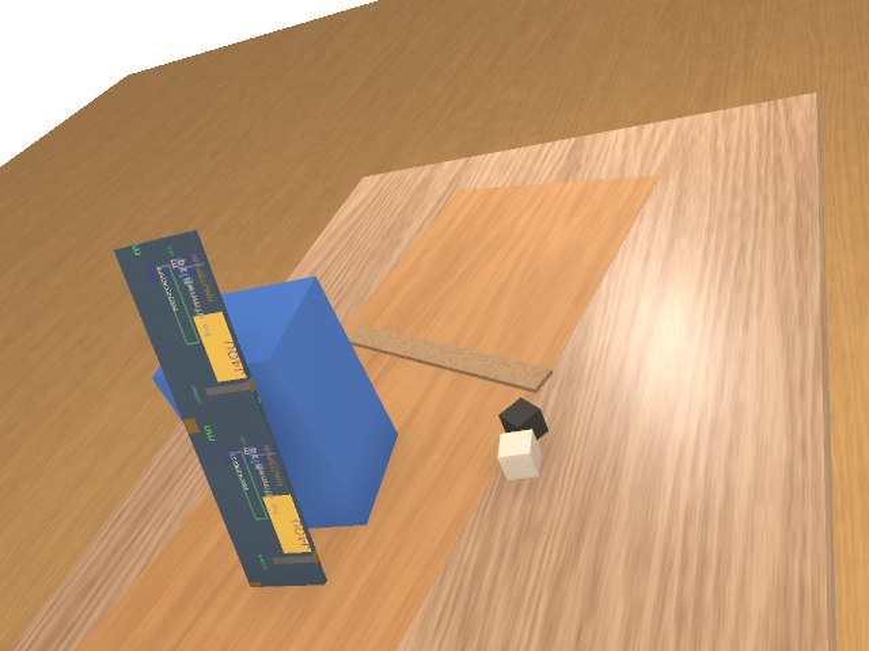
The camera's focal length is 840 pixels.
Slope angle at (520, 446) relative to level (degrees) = 1
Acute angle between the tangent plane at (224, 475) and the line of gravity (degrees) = 16
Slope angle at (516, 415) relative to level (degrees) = 1
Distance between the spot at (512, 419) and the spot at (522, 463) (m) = 0.036
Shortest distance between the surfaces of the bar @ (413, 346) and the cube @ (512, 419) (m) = 0.027
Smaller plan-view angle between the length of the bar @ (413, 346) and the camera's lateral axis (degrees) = 41
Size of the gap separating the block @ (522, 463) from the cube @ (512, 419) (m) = 0.004
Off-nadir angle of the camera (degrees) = 58
